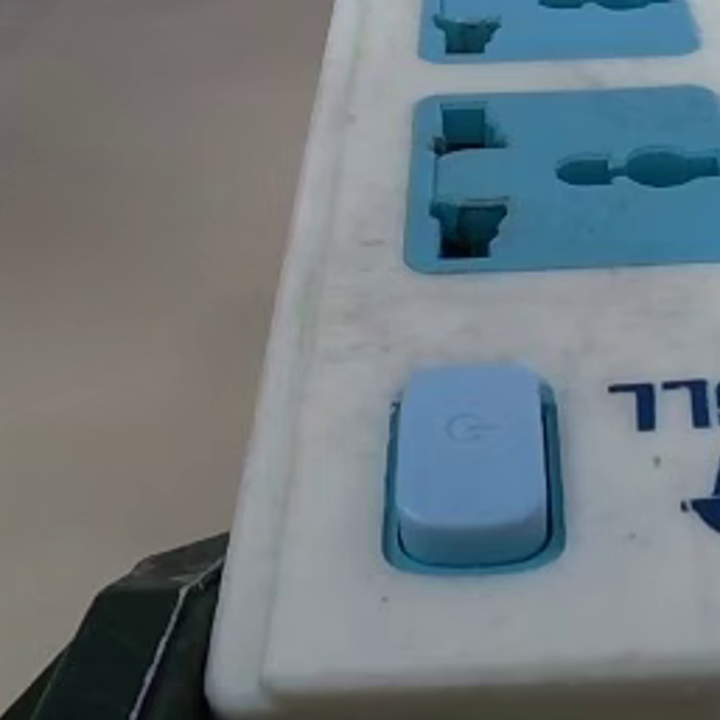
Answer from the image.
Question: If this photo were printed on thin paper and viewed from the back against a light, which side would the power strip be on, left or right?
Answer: Left.

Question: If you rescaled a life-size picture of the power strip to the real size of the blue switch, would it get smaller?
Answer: Yes.

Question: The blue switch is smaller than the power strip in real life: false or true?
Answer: True.

